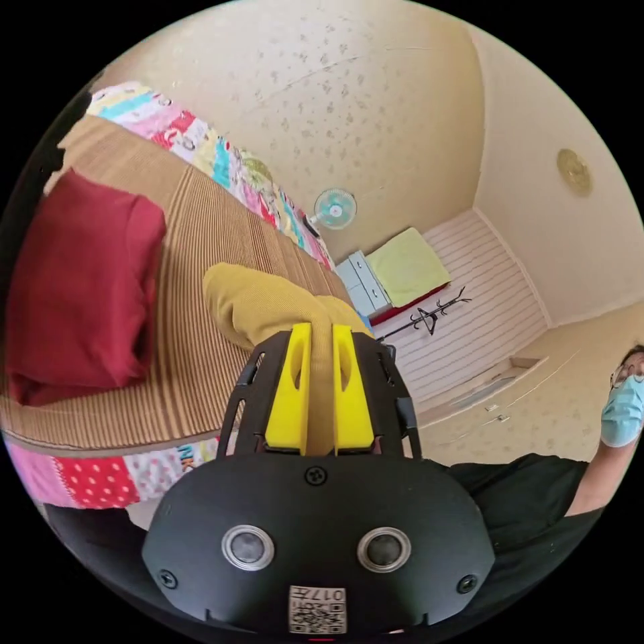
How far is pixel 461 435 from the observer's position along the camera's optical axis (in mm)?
1237

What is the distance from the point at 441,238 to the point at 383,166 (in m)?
1.88

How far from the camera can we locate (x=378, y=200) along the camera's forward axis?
2181mm

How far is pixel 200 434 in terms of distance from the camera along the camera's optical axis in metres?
0.27

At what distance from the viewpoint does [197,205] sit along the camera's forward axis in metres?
0.49

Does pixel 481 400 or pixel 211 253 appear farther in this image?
pixel 481 400

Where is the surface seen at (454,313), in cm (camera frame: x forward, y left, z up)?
(267.6, -211.9, 24.7)

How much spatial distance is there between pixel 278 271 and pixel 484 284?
337.5 centimetres

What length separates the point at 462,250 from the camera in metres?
2.67

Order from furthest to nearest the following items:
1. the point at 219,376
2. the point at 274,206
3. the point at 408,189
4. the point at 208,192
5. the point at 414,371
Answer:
the point at 414,371, the point at 408,189, the point at 274,206, the point at 208,192, the point at 219,376

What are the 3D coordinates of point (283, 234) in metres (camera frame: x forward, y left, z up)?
(1.110, 0.274, 0.606)

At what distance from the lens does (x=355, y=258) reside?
10.010 ft

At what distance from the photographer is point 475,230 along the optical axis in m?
2.58

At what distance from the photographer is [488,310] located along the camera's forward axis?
95.20 inches

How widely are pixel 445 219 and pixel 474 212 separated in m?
0.72

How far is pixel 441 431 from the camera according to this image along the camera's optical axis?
1.55 metres

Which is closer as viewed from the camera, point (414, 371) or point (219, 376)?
point (219, 376)

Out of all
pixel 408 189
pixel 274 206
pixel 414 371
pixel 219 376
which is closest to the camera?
pixel 219 376

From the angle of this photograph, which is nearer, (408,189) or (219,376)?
(219,376)

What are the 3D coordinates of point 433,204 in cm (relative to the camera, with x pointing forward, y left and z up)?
(242.4, -179.4, 206.5)

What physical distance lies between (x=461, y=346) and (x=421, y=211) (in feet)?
7.61

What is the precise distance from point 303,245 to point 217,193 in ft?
2.72

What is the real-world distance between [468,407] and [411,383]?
1255 mm
